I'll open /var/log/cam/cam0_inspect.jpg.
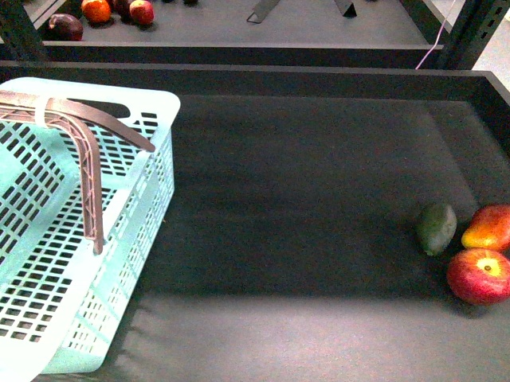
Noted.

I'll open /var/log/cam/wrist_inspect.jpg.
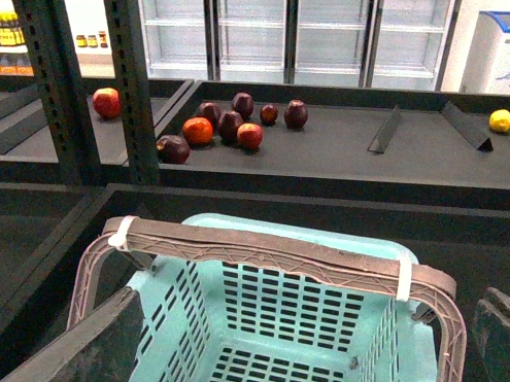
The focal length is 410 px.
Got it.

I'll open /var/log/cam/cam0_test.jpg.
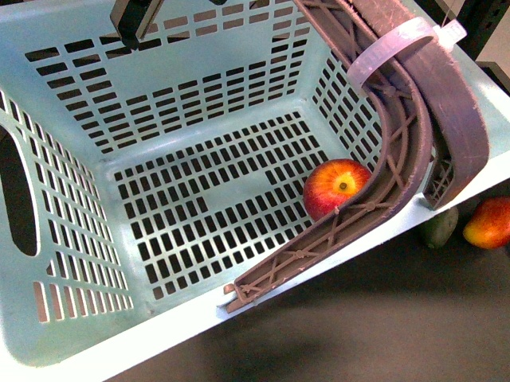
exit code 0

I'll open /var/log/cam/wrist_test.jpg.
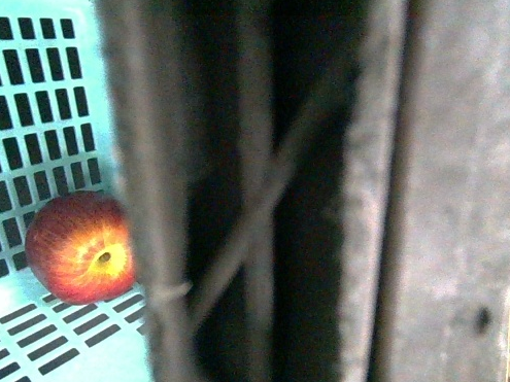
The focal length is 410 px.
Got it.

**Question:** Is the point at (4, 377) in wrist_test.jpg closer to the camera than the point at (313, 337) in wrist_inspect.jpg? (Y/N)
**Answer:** Y

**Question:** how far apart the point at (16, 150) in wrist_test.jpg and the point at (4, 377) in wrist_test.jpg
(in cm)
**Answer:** approx. 13.8 centimeters

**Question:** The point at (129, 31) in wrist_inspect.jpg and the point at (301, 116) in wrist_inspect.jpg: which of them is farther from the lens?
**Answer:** the point at (301, 116) in wrist_inspect.jpg

